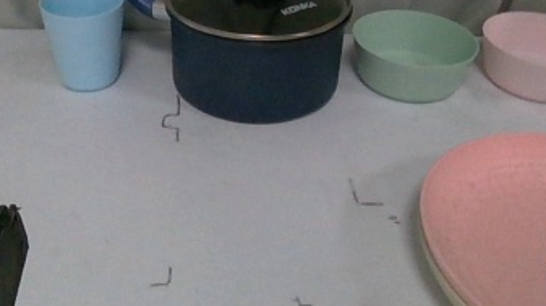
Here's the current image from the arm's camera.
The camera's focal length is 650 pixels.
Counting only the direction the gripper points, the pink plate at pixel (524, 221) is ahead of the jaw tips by 26 cm.
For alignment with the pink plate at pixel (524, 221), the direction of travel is right.
